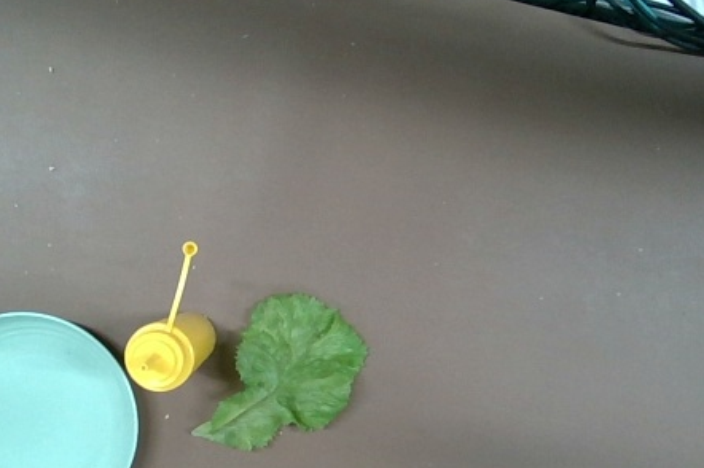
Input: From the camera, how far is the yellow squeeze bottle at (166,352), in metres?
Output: about 0.409 m
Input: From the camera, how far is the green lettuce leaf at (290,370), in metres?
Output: about 0.548 m
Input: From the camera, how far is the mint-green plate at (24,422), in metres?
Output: about 0.554 m
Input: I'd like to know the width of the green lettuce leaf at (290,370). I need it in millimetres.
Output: about 104 mm
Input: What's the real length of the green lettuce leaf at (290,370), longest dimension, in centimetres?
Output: about 14.6 cm
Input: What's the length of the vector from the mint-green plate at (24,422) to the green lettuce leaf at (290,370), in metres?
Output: about 0.245 m
